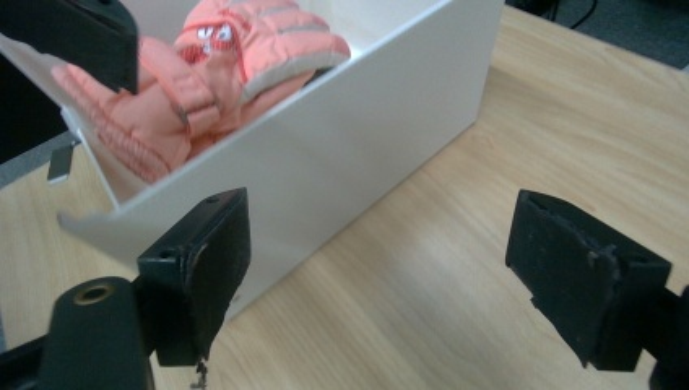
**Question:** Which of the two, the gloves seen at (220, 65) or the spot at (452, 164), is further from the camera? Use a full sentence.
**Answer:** In terms of distance to the camera, between the gloves seen at (220, 65) and the spot at (452, 164) the larger belongs to the spot at (452, 164).

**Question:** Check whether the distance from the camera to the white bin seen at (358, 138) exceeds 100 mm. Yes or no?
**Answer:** Yes.

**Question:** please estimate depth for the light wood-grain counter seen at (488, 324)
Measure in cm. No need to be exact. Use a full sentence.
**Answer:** From where the picture was taken, the light wood-grain counter seen at (488, 324) is about 23 cm away.

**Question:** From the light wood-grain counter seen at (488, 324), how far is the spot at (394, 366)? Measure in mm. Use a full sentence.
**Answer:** The Euclidean distance from the light wood-grain counter seen at (488, 324) to the spot at (394, 366) measures 69 mm.

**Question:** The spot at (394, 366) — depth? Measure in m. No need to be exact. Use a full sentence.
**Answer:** The distance between the lens and the spot at (394, 366) is 0.23 m.

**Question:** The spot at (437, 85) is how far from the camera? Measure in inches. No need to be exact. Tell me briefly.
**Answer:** The spot at (437, 85) is at a depth of 10 in.

